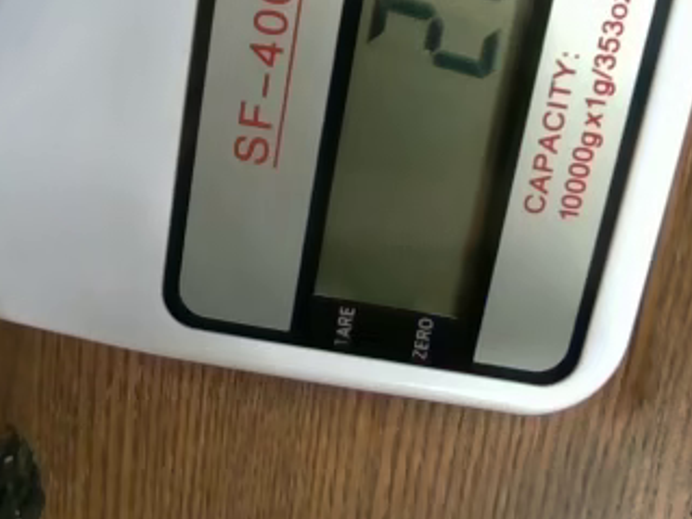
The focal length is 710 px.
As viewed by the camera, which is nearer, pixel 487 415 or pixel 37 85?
pixel 37 85

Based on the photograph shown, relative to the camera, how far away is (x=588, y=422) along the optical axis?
11.1 centimetres

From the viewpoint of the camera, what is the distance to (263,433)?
0.399ft

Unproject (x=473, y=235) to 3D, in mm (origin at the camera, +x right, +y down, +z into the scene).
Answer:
(17, -3, 90)

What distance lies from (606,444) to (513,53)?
0.07 meters

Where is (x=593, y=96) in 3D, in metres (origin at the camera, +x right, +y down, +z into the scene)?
(0.031, -0.020, 0.085)

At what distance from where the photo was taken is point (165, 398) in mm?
123

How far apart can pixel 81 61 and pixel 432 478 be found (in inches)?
3.26

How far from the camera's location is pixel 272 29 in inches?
3.35

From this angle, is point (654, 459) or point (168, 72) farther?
point (654, 459)

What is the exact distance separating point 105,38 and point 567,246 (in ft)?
0.21

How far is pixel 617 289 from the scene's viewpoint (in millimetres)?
91

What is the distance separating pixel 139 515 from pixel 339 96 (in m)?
0.09

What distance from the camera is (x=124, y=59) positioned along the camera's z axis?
0.09 meters

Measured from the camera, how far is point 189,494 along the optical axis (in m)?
0.13

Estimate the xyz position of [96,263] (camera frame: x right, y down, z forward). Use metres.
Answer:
(-0.032, 0.000, 0.094)

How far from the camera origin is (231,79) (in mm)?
87

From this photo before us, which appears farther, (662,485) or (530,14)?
(662,485)

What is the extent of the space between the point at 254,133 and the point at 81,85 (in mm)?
22

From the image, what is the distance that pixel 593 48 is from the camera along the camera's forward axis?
0.274 ft
